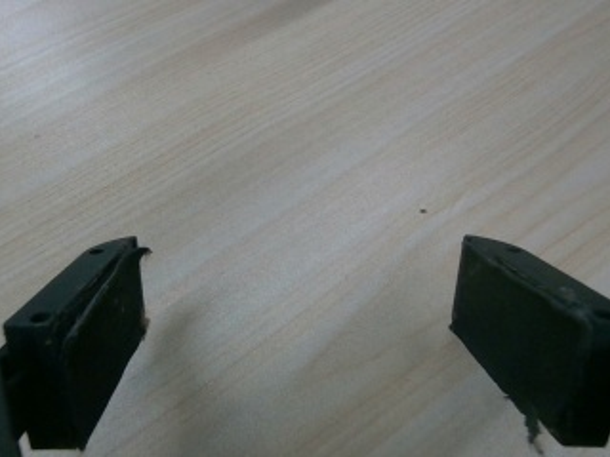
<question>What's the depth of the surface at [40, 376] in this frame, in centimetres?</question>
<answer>5.9</answer>
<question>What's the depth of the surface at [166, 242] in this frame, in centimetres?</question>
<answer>12.0</answer>
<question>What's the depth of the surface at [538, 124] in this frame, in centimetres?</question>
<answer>15.0</answer>
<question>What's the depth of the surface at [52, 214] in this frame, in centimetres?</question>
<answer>12.2</answer>
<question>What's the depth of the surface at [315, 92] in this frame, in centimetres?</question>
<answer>15.1</answer>
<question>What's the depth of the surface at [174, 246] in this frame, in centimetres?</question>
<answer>12.0</answer>
